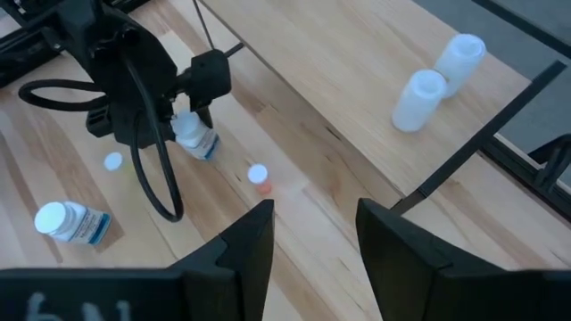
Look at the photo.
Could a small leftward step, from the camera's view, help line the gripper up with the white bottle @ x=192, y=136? yes
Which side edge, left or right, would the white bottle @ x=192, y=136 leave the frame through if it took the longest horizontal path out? right
